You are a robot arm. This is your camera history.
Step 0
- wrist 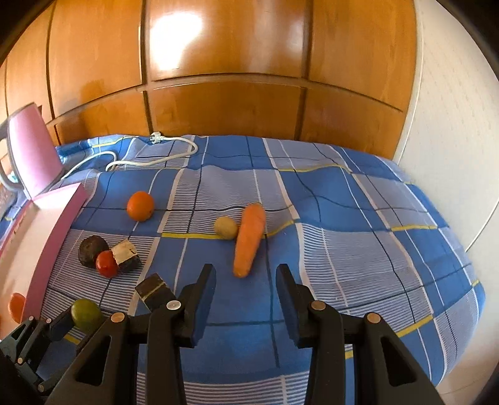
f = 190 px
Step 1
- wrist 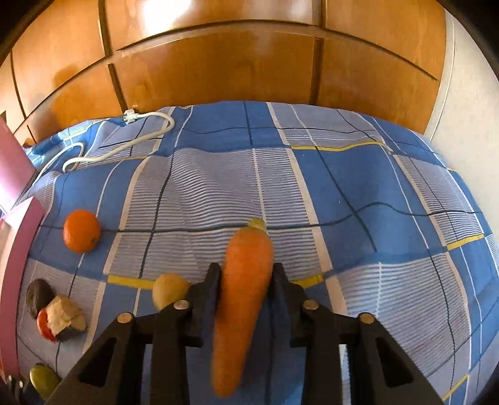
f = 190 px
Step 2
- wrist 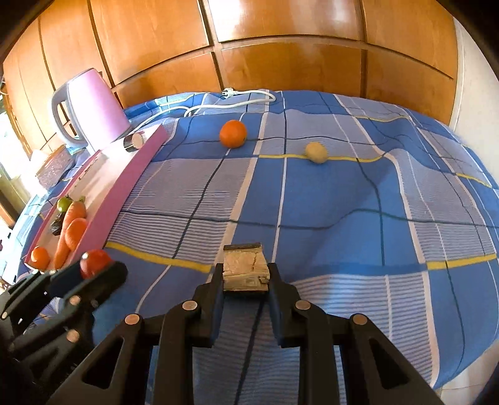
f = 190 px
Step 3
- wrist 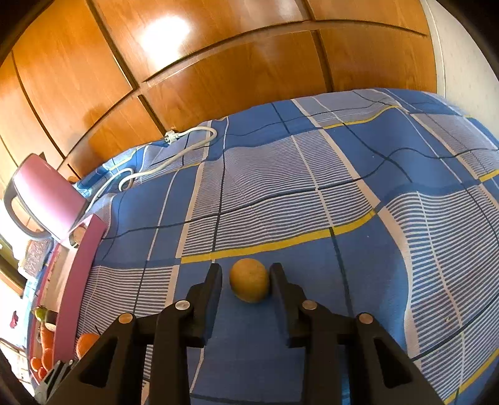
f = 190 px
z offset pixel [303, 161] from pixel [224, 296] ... 6.4 cm.
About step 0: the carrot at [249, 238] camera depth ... 19.4 cm.
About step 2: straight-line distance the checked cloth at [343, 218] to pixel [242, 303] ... 10.1 cm.
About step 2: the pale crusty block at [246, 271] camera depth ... 10.4 cm.
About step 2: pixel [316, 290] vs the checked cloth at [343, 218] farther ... The checked cloth at [343, 218].
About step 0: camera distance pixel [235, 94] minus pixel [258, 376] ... 27.9 cm.
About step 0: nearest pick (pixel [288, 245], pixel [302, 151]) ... Pixel [288, 245].
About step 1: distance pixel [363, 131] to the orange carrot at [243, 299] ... 28.8 cm.
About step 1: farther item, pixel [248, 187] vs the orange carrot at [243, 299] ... Pixel [248, 187].
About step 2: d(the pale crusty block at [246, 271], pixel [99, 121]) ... 49.3 cm.
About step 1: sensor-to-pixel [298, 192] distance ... 16.4 cm.
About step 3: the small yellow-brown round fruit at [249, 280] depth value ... 10.4 cm.
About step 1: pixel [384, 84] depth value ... 25.1 cm.
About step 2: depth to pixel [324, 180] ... 18.1 cm.
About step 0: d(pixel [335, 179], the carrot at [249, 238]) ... 20.2 cm.
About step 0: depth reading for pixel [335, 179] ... 29.7 cm.
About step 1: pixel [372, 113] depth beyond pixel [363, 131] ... 8.2 cm.
